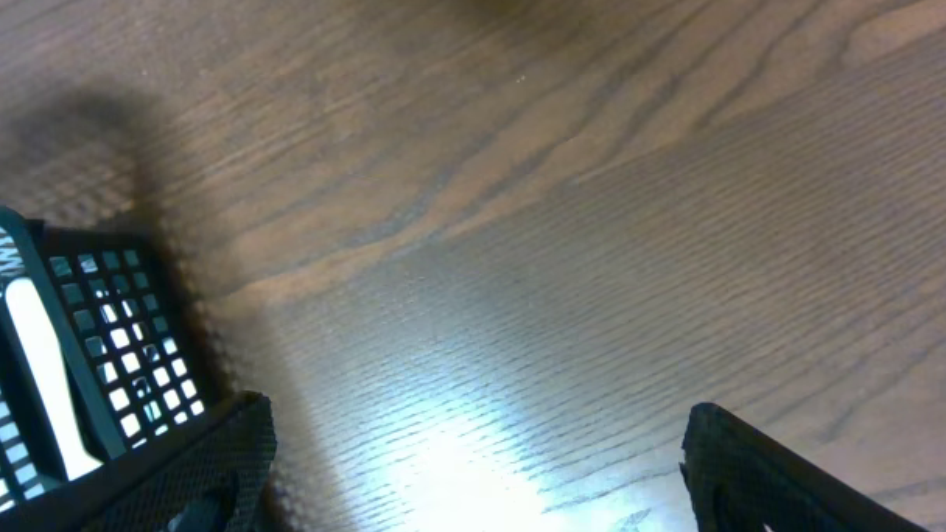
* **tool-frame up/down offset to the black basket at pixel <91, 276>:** down 3 cm
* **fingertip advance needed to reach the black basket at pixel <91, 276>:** 13 cm
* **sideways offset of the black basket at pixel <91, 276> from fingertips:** left 17 cm
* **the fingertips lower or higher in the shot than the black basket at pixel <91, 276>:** lower
